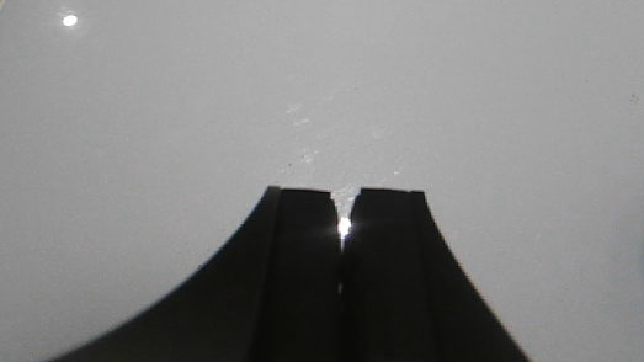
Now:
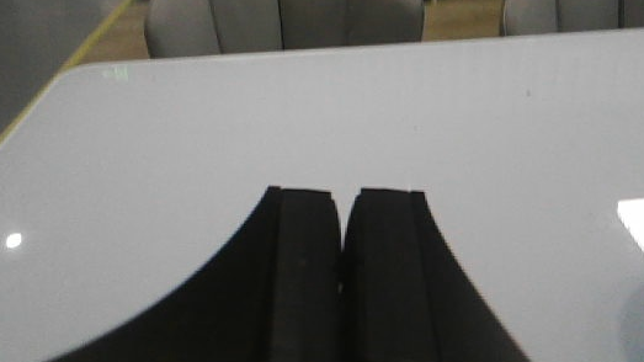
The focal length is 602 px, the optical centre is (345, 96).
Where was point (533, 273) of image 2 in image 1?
[560, 175]
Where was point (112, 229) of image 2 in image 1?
[123, 118]
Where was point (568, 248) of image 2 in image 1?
[602, 142]
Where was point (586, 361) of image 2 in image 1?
[604, 282]
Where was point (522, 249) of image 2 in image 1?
[551, 144]
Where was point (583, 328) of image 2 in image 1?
[605, 243]
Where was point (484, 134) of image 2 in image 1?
out of view
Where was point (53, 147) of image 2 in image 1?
[57, 12]
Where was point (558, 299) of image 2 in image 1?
[583, 208]
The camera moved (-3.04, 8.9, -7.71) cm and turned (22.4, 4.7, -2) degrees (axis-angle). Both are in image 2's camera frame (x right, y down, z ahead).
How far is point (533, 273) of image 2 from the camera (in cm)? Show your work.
In image 1: (560, 175)
Lens distortion: small
Corrected for the turn = (560, 175) rotated by (-22.4, -4.7, 2) degrees = (524, 444)
Disparity in y = 444 - 273 = 171 px
Pixels from centre = 444 - 96 = 348 px
Depth = (focal length * move down - pixels from centre * move ahead) / disparity = (602 * 8.9 - 348 * (-7.71)) / 171 = (5357.8 - (-2683.08)) / 171 = 8040.88 / 171 = 47.0 cm
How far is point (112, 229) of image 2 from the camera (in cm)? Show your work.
In image 1: (123, 118)
Lens distortion: small
Corrected for the turn = (123, 118) rotated by (-22.4, -4.7, 2) degrees = (34, 366)
Disparity in y = 366 - 229 = 137 px
Pixels from centre = 366 - 96 = 270 px
Depth = (focal length * move down - pixels from centre * move ahead) / disparity = (602 * 8.9 - 270 * (-7.71)) / 137 = (5357.8 - (-2081.7)) / 137 = 7439.5 / 137 = 54.3 cm
